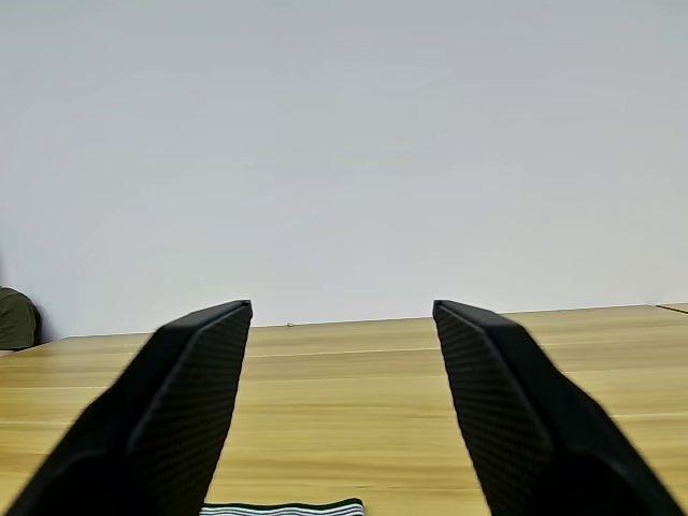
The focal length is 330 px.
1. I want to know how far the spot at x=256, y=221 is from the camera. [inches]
29 in or so.
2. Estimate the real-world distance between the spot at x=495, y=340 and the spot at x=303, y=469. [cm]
About 29 cm, straight-line.
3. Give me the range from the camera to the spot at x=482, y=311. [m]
Maybe 0.09 m.
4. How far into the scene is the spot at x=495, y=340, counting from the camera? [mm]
Approximately 69 mm.
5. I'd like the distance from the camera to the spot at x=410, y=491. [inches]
The camera is 10 in from the spot at x=410, y=491.
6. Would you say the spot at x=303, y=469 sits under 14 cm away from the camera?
no
